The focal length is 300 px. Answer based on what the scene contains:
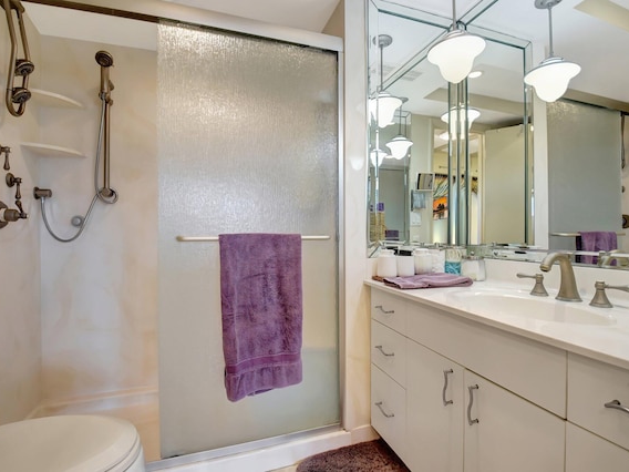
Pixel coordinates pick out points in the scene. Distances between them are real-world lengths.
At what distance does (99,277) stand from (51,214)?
0.45m

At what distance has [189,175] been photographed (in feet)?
4.15

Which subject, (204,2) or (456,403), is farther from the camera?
(204,2)

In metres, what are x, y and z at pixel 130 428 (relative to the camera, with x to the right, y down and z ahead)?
(-0.53, 0.56, 0.89)

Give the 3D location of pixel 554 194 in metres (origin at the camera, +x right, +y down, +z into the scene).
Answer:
(0.99, -0.17, 1.20)

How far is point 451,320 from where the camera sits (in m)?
0.96

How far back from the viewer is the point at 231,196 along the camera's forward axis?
4.31 feet

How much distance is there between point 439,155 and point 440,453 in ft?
4.57

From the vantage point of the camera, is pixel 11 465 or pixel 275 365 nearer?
pixel 11 465

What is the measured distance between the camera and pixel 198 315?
129cm

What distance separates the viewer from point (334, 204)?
149 centimetres

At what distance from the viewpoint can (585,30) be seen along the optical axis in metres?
1.06

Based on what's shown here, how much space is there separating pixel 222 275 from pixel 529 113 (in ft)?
4.97

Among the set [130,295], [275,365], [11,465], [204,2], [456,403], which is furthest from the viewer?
[130,295]

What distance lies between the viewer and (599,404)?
0.57 meters

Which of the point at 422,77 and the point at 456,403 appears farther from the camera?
the point at 422,77

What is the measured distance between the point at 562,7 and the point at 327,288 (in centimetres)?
150

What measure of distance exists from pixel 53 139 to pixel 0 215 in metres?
0.68

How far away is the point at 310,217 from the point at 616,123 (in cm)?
118

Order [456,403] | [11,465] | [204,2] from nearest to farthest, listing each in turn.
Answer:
[11,465]
[456,403]
[204,2]

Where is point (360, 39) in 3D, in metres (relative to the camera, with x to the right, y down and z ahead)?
(0.24, -1.00, 1.52)

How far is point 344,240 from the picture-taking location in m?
1.49

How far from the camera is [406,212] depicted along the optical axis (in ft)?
5.75
